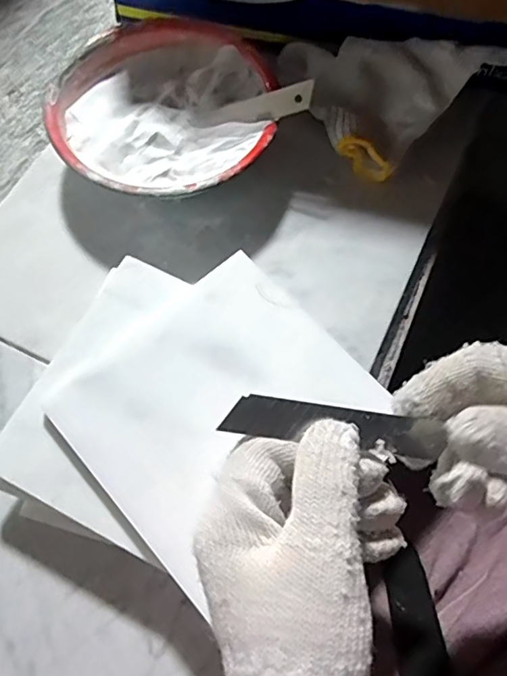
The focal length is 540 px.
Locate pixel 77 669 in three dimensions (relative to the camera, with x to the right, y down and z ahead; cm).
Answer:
(-9.6, 18.1, 29.3)

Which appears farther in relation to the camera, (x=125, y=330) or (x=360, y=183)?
(x=360, y=183)

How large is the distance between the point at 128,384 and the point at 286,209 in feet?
0.631

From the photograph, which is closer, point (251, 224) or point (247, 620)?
point (247, 620)

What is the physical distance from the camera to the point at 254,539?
20.4cm

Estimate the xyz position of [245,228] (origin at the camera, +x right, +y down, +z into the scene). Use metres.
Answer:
(-0.006, -0.083, 0.404)

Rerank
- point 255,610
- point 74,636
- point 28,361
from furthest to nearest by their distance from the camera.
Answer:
point 28,361 → point 74,636 → point 255,610

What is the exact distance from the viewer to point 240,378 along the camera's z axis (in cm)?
30.8

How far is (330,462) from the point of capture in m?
0.209

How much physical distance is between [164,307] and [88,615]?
183 millimetres

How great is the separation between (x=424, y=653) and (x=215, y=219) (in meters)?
0.334

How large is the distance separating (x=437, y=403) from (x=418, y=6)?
0.325 meters

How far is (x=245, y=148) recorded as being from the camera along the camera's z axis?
37.8cm

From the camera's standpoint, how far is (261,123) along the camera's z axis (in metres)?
0.382

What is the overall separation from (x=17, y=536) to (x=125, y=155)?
0.853 feet

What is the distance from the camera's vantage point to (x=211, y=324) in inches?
12.73

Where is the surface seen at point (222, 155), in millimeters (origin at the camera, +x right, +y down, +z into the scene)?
(-22, -131, 383)

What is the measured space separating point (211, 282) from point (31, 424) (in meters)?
0.134

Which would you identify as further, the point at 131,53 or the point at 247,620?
the point at 131,53

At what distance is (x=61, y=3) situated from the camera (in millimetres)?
507

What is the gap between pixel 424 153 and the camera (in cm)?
42.8

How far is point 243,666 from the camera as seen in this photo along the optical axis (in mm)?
183

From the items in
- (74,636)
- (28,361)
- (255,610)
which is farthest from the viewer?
(28,361)
